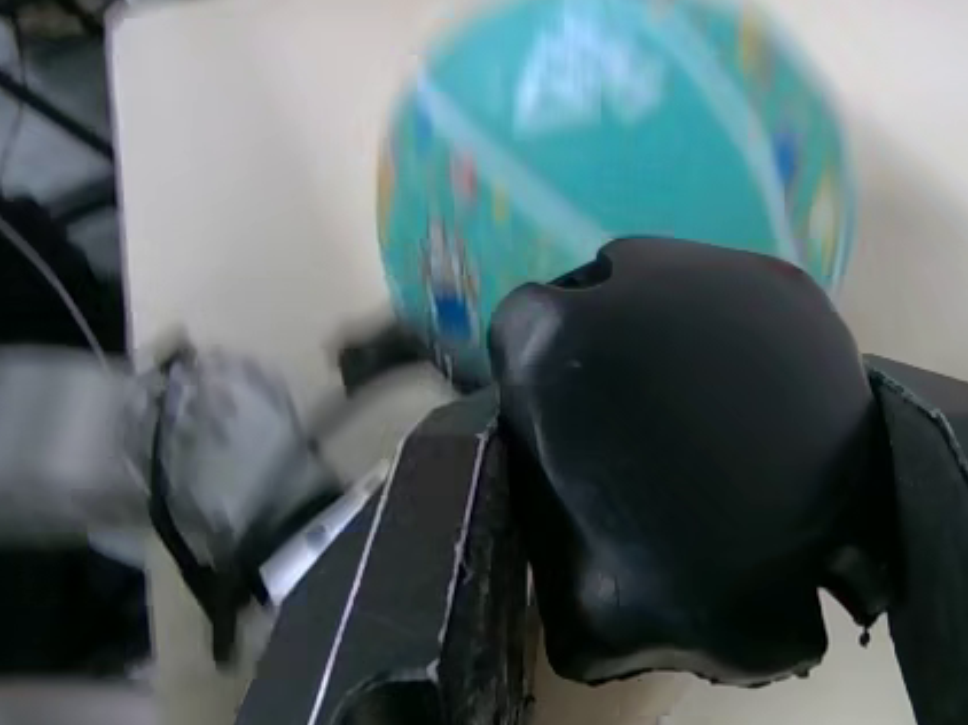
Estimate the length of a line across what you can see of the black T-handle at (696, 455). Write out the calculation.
Actual span ≈ 4.3 cm
Opposite edges: (661, 239), (733, 685)
Apparent span = √((733 - 661)² + (685 - 239)²) = 452 px
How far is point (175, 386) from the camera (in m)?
0.300
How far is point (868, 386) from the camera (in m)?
0.087
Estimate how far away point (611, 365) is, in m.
0.079
